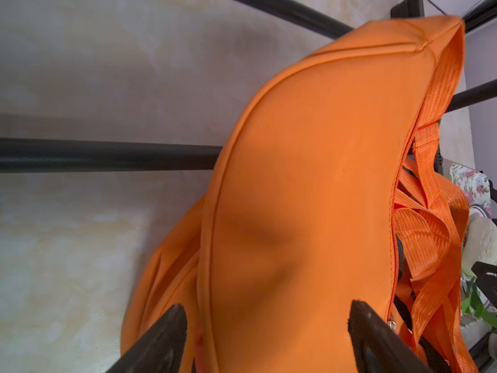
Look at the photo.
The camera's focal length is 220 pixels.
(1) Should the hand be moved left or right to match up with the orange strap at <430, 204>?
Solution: right
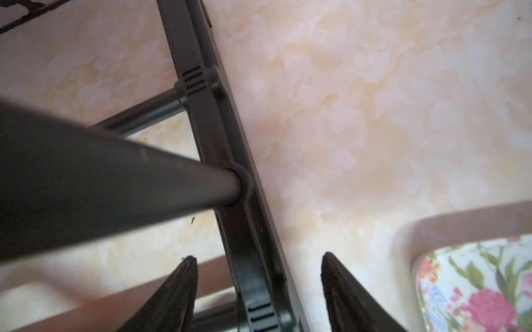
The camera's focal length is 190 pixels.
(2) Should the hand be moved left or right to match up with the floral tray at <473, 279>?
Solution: right
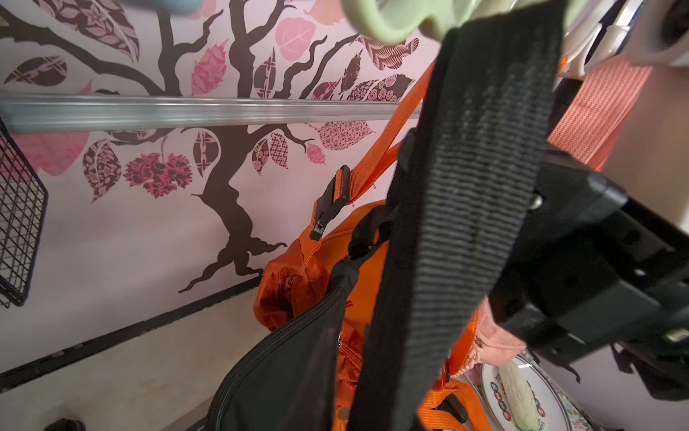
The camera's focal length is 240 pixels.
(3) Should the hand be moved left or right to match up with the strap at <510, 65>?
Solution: right
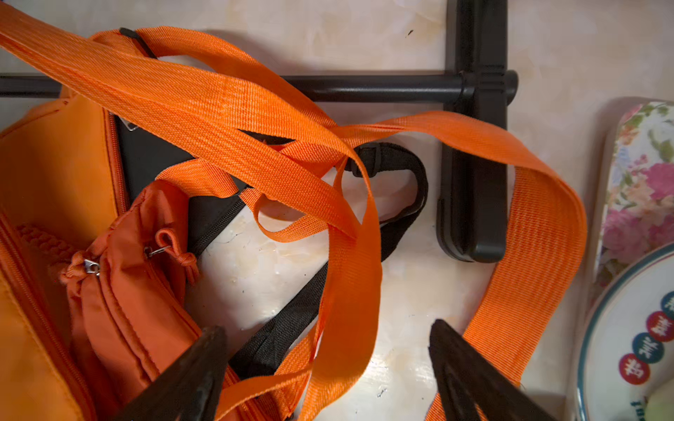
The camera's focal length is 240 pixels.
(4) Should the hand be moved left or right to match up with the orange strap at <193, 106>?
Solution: left
